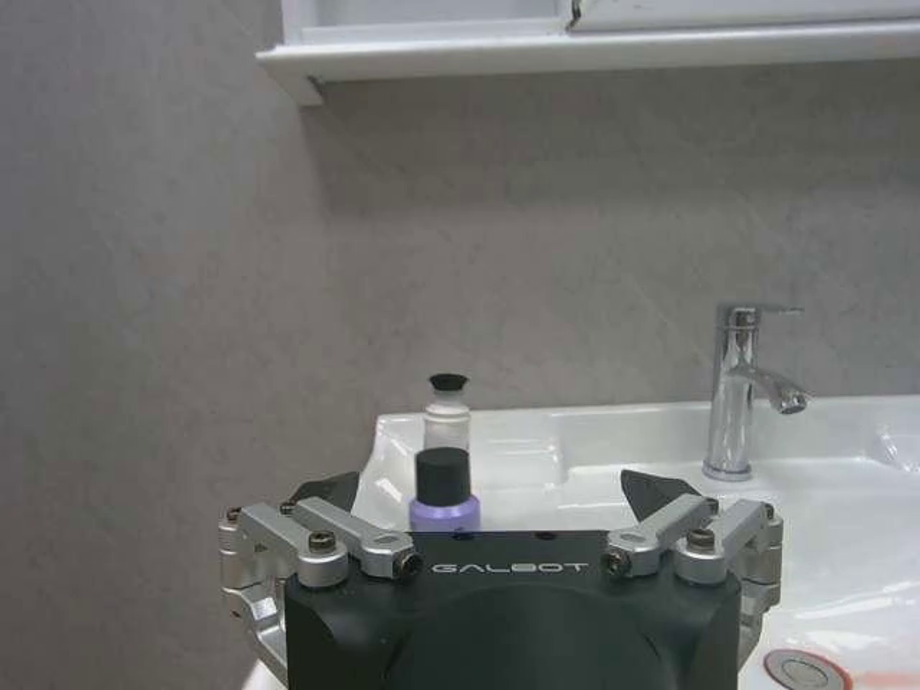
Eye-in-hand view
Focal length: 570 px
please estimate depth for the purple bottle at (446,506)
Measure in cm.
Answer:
33.7
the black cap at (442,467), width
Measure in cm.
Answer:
3.2
